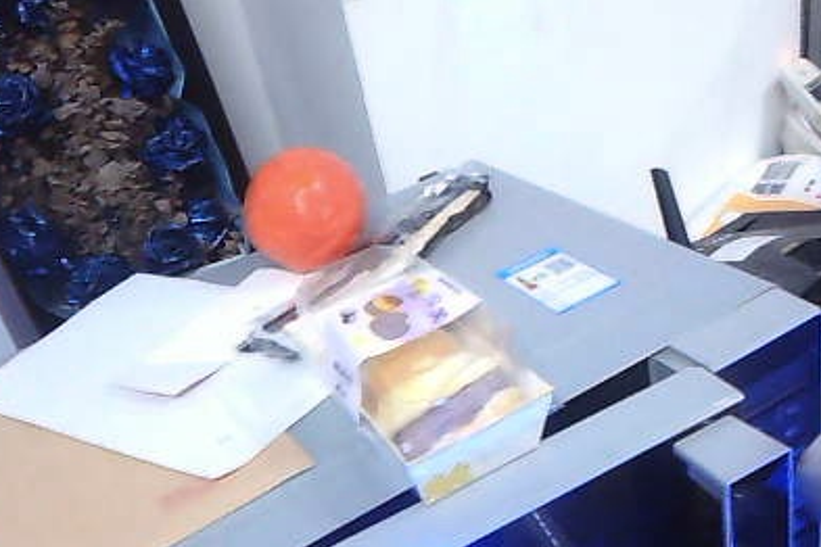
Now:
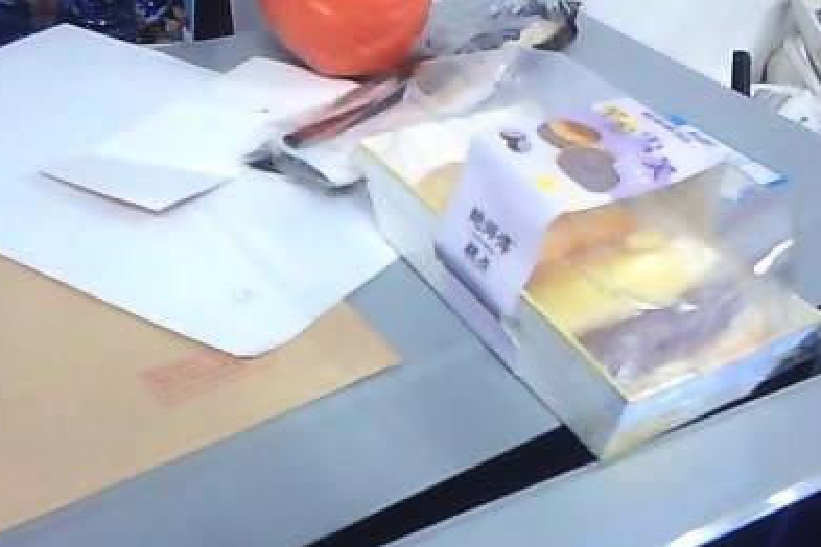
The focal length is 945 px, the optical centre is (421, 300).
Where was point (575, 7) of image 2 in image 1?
[485, 178]
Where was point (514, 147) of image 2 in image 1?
[346, 321]
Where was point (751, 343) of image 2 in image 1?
[496, 415]
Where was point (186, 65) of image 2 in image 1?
[211, 286]
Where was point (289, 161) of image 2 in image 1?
[264, 343]
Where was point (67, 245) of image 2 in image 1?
[122, 427]
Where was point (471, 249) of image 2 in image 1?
[338, 386]
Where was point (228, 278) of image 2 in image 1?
[215, 430]
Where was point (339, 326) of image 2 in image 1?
[279, 448]
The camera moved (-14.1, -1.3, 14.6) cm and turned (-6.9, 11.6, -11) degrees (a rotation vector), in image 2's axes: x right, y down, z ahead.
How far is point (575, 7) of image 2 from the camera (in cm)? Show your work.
In image 1: (485, 178)
Lens distortion: small
Corrected for the turn = (485, 178) rotated by (6.9, -11.6, 11) degrees = (327, 56)
Parallax in x = 327 − 575 = -248 px
Pixels from centre = 327 − 421 = -94 px
Depth = (focal length × move right − pixels from centre × move ahead) / parallax = (945 × (-14.1) − (-94) × 14.6) / (-248) = (-13324.5 − (-1372.4)) / (-248) = -11952.1 / (-248) = 48.2 cm
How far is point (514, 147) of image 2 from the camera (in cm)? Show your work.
In image 1: (346, 321)
Lens distortion: small
Corrected for the turn = (346, 321) rotated by (6.9, -11.6, 11) degrees = (156, 172)
Parallax in x = 156 − 514 = -358 px
Pixels from centre = 156 − 421 = -265 px
Depth = (focal length × move right − pixels from centre × move ahead) / parallax = (945 × (-14.1) − (-265) × 14.6) / (-358) = (-13324.5 − (-3869)) / (-358) = -9455.5 / (-358) = 26.4 cm
